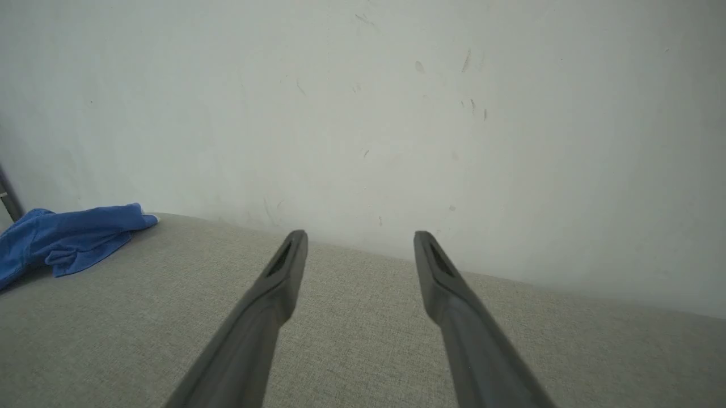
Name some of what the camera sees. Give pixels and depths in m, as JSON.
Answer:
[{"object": "garment", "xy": [62, 237], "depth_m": 0.363}]

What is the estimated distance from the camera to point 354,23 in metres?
0.392

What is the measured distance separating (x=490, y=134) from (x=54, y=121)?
1.163 meters

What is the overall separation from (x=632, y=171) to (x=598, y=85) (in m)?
0.122

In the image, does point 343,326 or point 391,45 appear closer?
point 343,326

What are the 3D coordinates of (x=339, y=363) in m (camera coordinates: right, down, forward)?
(-0.018, 0.139, 0.240)

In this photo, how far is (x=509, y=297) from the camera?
331mm

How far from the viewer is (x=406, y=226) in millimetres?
509

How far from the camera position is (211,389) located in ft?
0.176

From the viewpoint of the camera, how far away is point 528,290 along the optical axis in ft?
1.145

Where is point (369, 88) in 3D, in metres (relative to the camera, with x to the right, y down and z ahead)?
(0.013, -0.174, 0.424)

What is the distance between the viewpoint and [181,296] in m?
0.315

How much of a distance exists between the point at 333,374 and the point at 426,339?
0.305 feet

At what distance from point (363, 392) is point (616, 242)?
1.365 ft

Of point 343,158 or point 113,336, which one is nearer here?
point 113,336

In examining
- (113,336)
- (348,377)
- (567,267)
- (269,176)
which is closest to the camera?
(348,377)

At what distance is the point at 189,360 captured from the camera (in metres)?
0.240

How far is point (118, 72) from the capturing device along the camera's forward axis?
60.5 cm
